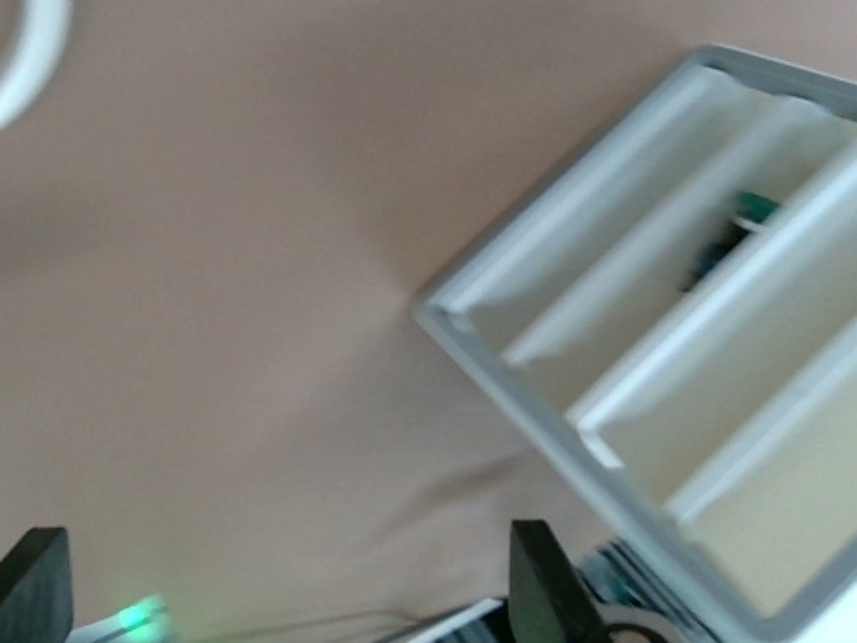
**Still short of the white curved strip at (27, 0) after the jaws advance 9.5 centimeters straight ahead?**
yes

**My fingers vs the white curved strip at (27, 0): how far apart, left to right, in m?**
0.129 meters left

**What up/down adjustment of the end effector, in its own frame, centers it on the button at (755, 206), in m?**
0.068 meters up

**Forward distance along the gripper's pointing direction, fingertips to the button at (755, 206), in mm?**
318 millimeters

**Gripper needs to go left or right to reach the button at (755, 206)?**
right

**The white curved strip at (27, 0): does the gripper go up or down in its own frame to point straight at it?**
up

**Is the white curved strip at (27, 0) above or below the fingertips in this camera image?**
above

